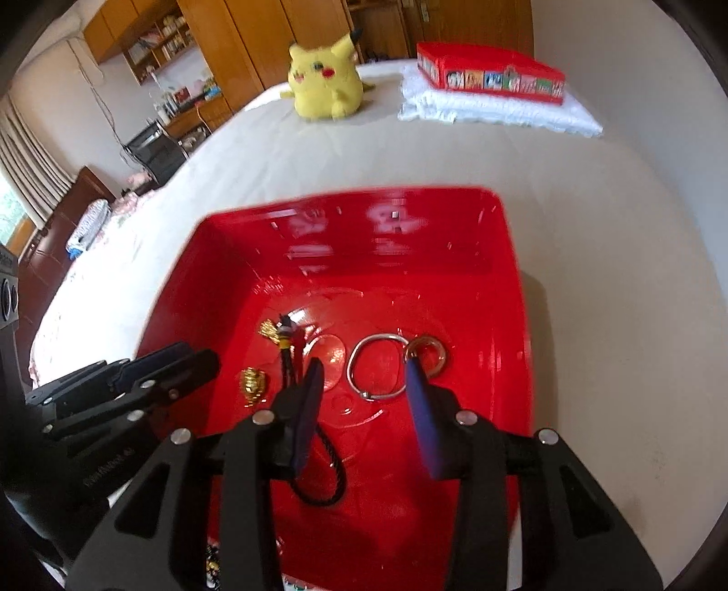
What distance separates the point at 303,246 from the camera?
23.7 centimetres

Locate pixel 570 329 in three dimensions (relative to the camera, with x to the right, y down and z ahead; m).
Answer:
(0.149, 0.023, 0.162)

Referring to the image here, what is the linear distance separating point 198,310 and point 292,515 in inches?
7.34

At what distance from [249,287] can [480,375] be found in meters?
0.213

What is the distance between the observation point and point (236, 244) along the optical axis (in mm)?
248

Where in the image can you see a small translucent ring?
(428, 355)

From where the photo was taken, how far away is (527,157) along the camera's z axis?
270 millimetres

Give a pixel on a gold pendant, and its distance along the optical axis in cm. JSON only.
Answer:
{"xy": [253, 384], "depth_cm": 19.1}

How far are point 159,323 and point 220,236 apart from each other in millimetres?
102

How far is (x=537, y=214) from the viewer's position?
22.1 cm

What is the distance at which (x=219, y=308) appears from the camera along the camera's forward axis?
24.1cm

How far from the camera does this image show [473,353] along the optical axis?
0.174m

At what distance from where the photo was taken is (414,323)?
0.196 meters

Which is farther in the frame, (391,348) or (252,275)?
(252,275)

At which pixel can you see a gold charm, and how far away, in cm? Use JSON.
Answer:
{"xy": [269, 331], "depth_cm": 21.4}

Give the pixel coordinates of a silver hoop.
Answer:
[380,368]

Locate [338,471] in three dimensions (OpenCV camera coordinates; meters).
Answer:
(-0.017, 0.111, 0.153)

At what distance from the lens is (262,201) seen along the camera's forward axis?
0.322 meters

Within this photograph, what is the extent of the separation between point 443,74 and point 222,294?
17.43 inches

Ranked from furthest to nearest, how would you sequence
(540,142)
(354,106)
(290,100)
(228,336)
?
1. (290,100)
2. (354,106)
3. (540,142)
4. (228,336)

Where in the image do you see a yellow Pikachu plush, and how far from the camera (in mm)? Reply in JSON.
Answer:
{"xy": [325, 77], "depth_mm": 333}

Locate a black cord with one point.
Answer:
(327, 473)

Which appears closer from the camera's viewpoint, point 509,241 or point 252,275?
point 509,241
